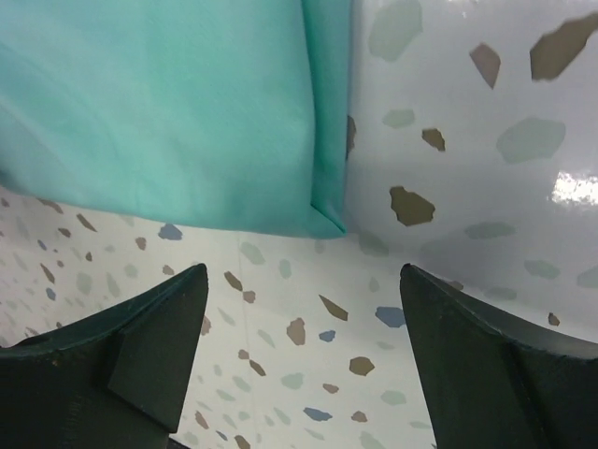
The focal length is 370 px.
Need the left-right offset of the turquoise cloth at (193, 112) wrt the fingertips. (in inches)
left by 1.8
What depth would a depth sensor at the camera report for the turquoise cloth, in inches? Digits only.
6.0
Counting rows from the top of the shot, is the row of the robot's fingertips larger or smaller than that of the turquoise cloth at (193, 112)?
larger
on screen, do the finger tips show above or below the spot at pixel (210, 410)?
above
